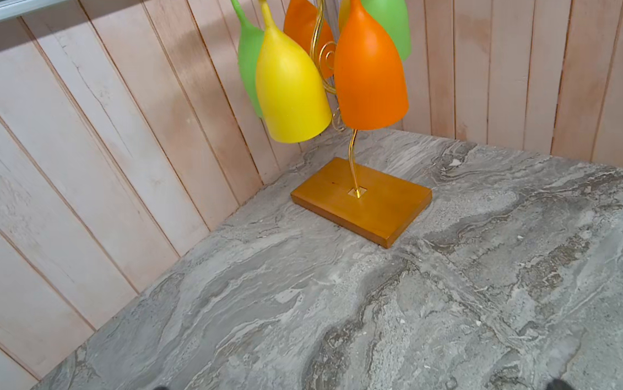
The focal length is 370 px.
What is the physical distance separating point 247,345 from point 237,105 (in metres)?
0.396

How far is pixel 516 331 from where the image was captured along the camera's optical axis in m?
0.381

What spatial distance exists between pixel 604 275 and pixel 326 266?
1.148 feet

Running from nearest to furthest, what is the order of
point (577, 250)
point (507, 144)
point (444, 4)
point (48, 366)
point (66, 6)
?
point (577, 250), point (66, 6), point (48, 366), point (444, 4), point (507, 144)

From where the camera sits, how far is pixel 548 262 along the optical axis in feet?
1.410

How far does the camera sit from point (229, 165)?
70.2 cm

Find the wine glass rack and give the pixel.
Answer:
(384,212)

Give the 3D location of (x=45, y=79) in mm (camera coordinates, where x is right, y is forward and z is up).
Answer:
(-318, 495, 132)

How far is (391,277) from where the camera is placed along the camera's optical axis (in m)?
0.485

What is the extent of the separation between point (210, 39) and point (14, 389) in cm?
52.7

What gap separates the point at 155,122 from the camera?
0.596 metres

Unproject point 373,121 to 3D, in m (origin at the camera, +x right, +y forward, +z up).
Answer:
(0.071, 0.408, 0.076)

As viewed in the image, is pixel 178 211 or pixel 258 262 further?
pixel 178 211

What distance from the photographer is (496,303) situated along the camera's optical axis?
411mm

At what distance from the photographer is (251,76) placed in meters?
0.525

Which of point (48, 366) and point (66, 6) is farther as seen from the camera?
point (48, 366)

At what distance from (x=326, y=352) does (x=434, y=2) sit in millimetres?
579

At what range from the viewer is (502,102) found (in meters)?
0.660
